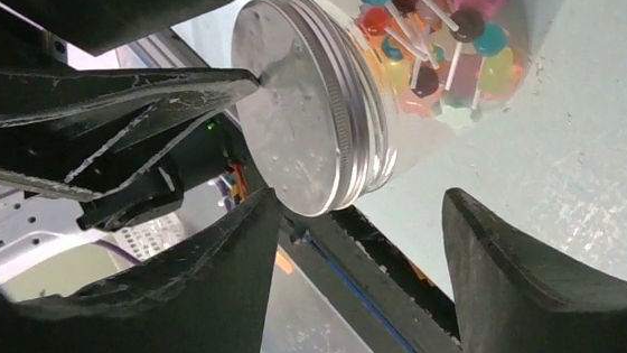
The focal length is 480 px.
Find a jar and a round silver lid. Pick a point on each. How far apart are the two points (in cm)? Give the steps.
Jar: at (348, 44), depth ≈ 16.6 cm
Round silver lid: at (292, 115), depth ≈ 18.1 cm
Offset across the image ≈ 3.2 cm
Depth offset = 18.1 - 16.6 = 1.5 cm
Distance = √(offset across the image² + depth offset²) = √(3.2² + 1.5²) = 3.5 cm
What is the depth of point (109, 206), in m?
0.414
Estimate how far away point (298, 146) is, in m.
0.184
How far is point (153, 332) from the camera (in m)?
0.066
